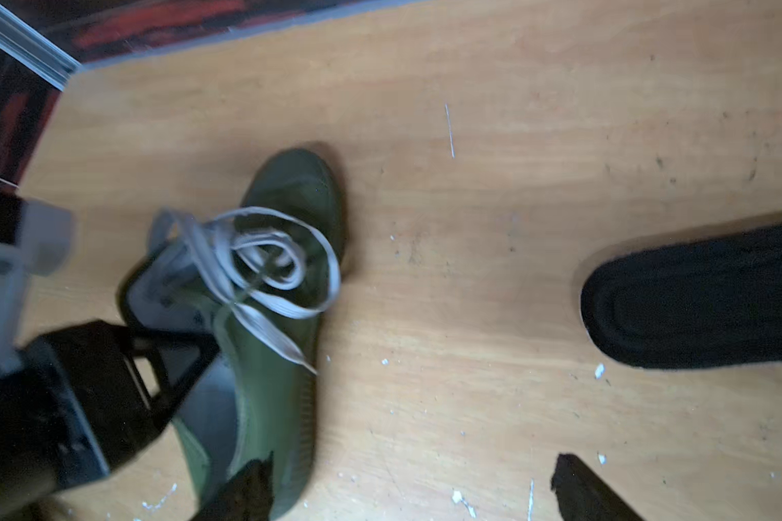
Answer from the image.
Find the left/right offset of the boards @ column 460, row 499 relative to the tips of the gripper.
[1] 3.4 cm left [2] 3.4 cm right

2

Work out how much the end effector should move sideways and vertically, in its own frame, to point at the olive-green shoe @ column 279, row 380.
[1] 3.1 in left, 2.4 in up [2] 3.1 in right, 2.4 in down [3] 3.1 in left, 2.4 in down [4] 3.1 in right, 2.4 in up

3

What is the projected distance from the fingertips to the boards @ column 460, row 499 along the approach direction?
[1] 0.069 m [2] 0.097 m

1

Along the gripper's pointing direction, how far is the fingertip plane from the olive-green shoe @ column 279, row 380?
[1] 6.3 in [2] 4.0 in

2

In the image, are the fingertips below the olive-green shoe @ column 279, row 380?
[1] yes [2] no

1

